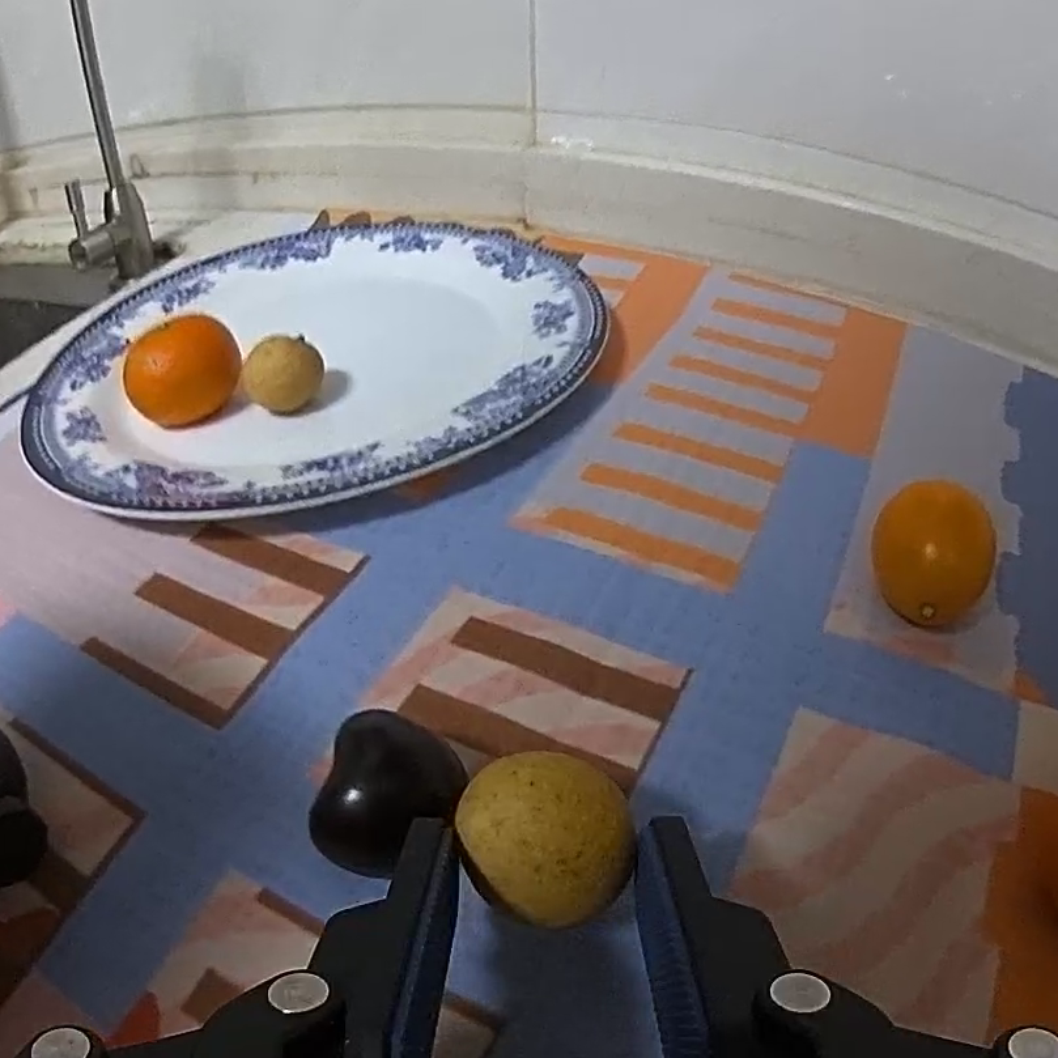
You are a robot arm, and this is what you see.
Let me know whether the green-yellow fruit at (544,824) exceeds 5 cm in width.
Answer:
No
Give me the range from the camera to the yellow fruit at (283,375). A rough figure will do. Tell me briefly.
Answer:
It's about 23 cm away.
